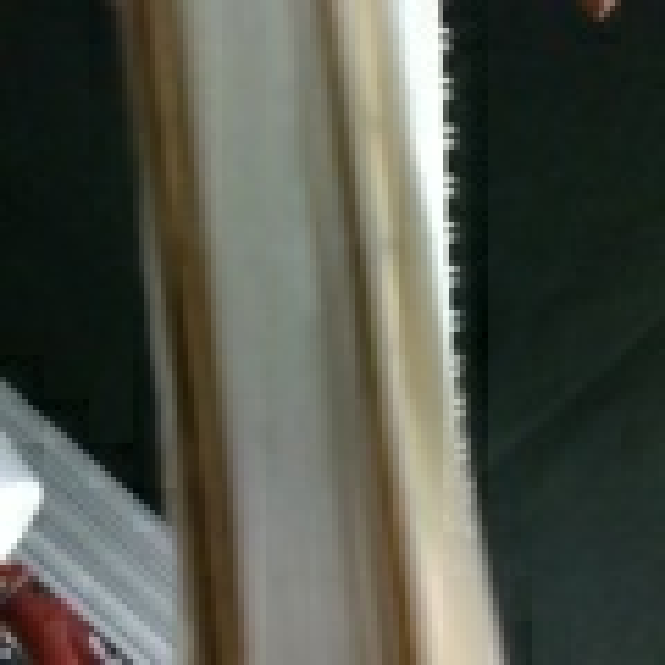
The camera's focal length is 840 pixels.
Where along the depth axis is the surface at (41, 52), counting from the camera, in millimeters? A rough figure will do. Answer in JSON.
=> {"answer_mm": 504}
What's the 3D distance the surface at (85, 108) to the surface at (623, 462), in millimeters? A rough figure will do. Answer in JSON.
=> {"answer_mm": 395}
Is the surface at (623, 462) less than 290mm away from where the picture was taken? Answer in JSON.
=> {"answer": false}
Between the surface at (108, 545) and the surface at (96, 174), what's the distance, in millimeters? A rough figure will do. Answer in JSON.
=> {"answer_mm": 255}
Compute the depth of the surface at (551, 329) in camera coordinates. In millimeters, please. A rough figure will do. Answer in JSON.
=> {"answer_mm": 482}
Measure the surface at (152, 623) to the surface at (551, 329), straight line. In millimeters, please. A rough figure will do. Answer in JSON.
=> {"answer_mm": 264}
